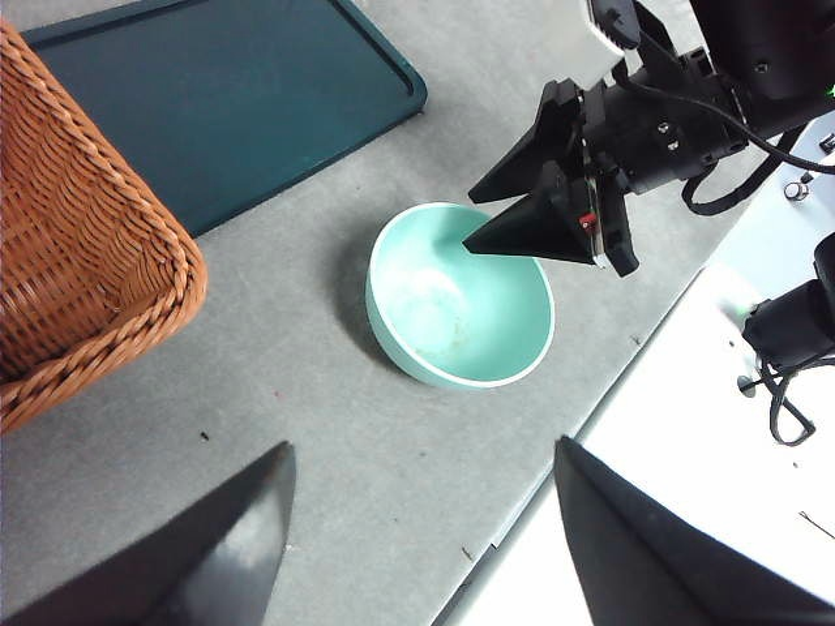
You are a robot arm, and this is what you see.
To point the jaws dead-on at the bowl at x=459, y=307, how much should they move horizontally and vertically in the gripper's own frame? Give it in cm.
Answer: 2.1 centimetres right and 6.7 centimetres down
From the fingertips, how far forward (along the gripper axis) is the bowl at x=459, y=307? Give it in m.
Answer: 0.278 metres
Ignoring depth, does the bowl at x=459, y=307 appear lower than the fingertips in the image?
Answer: no
